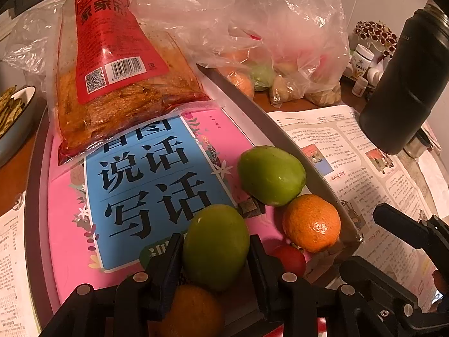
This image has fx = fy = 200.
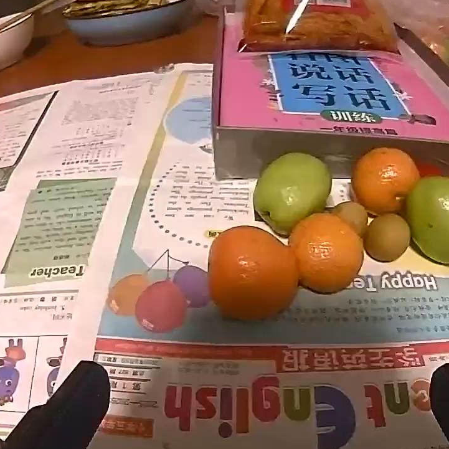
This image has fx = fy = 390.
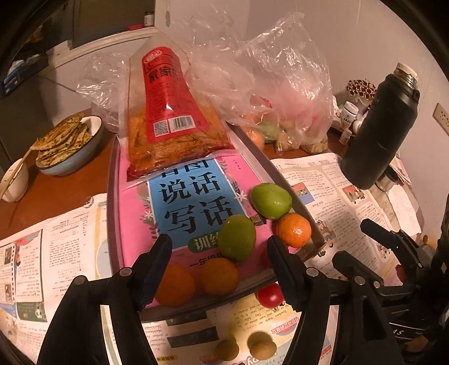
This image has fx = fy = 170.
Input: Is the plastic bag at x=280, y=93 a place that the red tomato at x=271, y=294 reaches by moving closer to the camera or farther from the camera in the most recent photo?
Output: farther
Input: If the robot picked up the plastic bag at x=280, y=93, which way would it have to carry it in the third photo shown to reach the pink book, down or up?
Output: down
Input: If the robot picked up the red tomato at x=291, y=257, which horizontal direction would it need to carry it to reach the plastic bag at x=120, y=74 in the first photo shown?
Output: left
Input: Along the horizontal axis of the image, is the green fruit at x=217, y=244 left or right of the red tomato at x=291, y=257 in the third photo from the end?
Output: left
